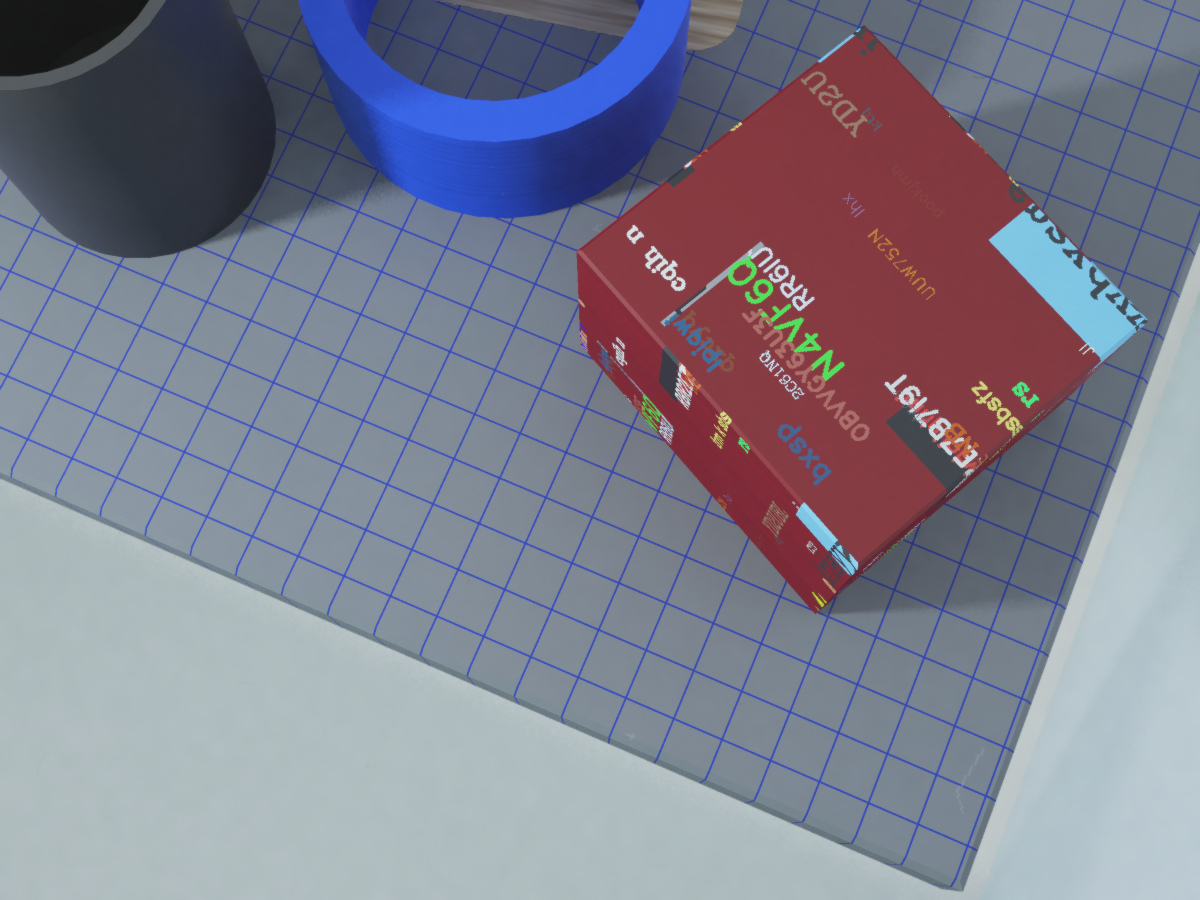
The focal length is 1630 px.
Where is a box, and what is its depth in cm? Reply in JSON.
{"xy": [843, 315], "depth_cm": 34.9}
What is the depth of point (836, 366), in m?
0.346
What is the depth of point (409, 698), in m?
1.122
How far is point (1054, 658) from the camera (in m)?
1.128
